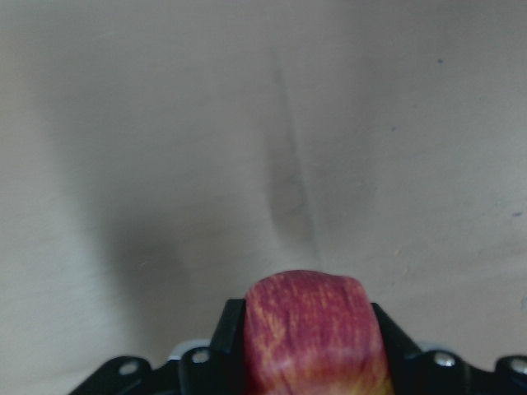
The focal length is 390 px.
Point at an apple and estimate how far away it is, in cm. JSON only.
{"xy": [314, 339], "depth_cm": 12.2}
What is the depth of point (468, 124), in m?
0.238
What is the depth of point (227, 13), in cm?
21.7
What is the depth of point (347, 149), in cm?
23.5
